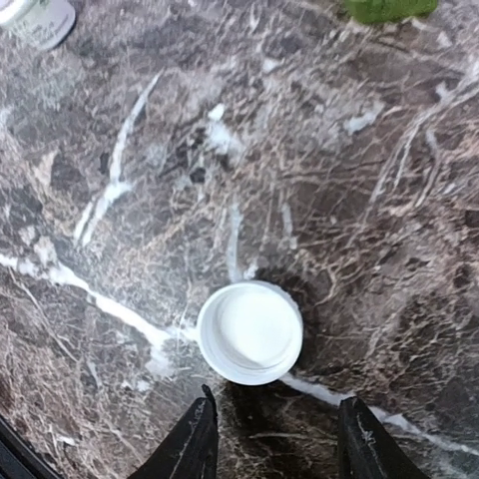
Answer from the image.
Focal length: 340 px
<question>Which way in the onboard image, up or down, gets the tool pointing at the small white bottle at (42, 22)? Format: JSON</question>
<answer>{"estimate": "up"}</answer>
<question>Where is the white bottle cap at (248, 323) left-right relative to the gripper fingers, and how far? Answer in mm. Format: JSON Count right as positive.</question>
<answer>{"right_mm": -8}</answer>
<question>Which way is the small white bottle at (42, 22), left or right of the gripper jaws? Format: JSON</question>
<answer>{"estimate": "left"}</answer>
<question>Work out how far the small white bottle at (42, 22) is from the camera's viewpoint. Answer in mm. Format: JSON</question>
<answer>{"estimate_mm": 106}</answer>
